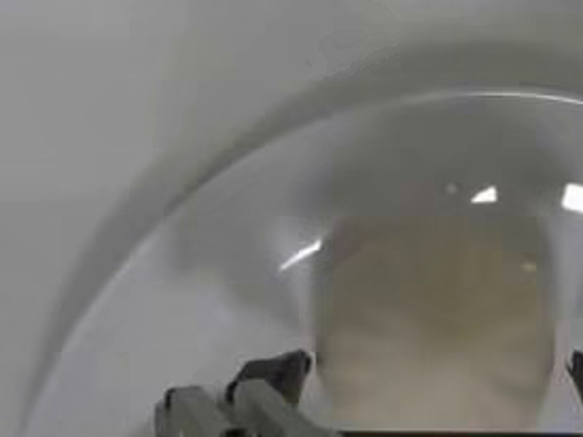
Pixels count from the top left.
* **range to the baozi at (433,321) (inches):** 9.4
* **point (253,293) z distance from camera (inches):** 9.6
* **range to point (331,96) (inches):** 10.0
